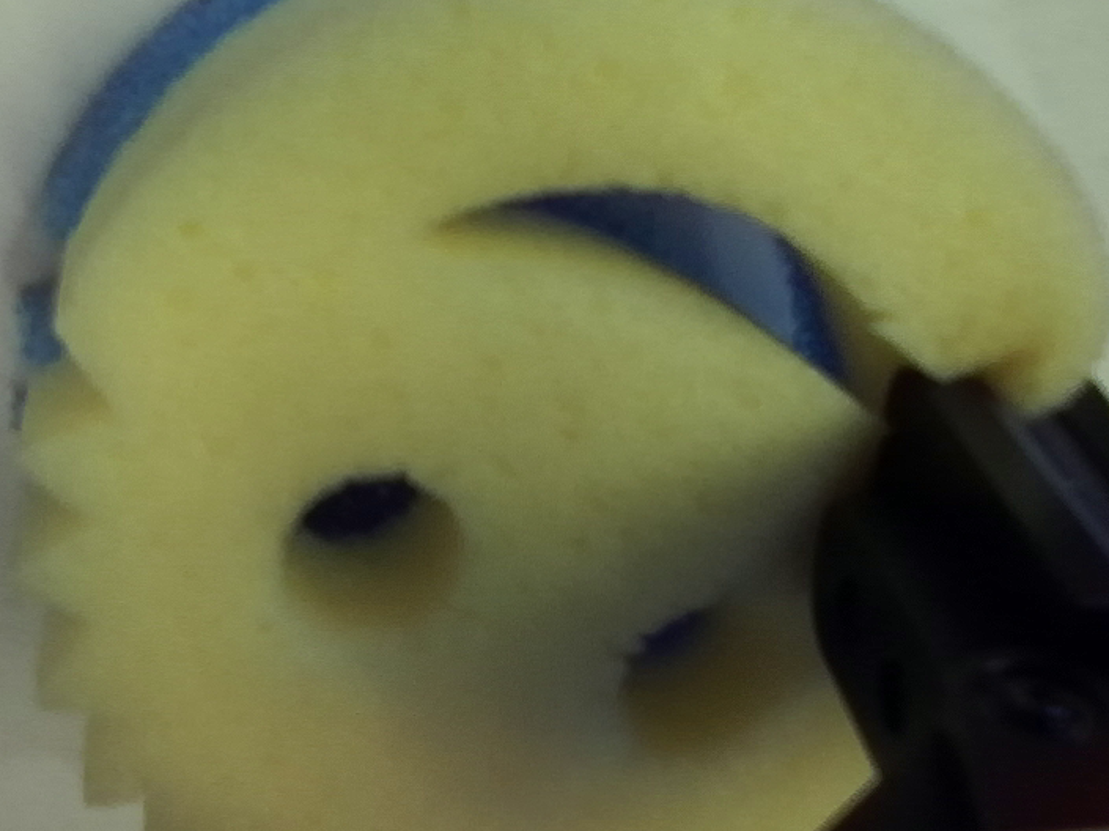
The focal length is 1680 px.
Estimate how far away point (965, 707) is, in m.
0.11
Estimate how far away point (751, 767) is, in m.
0.16
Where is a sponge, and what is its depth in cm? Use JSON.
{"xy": [434, 465], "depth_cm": 14.4}
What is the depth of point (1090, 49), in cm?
18.8
